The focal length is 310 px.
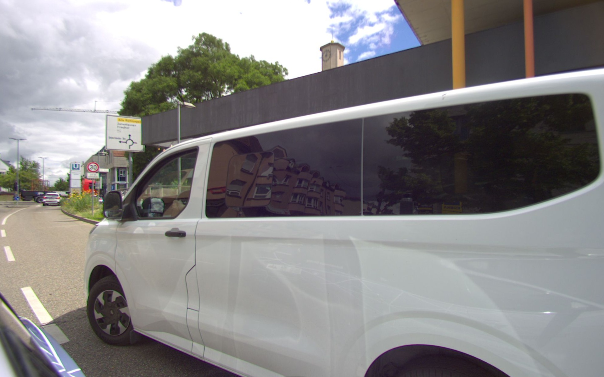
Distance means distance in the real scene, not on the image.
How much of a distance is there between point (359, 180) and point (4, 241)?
12829mm

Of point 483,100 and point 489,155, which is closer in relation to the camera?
point 489,155

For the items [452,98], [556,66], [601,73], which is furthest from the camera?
[452,98]

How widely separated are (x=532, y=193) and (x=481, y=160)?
25 centimetres

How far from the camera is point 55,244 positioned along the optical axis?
30.2ft

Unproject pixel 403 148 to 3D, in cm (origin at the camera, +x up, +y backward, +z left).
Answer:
(19, -154, -52)

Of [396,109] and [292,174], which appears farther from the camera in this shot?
[292,174]

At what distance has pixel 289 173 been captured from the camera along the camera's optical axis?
1.92 m

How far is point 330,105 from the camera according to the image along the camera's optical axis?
5.28ft

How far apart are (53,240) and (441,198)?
1206cm

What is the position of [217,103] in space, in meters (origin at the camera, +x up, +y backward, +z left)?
(0.59, -2.27, 0.58)

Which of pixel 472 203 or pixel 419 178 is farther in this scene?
pixel 419 178

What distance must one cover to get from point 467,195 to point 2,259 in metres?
9.77

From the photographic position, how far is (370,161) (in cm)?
158

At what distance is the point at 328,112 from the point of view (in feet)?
6.09

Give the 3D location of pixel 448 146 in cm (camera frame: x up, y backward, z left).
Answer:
(18, -142, -69)

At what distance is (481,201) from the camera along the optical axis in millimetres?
1291

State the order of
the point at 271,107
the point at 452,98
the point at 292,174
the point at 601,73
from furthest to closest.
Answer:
the point at 271,107 → the point at 292,174 → the point at 452,98 → the point at 601,73

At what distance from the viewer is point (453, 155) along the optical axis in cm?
140

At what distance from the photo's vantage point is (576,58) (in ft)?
4.04

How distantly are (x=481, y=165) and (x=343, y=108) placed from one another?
766 mm

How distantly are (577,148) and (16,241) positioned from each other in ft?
43.9

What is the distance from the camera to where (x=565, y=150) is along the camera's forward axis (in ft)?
4.09
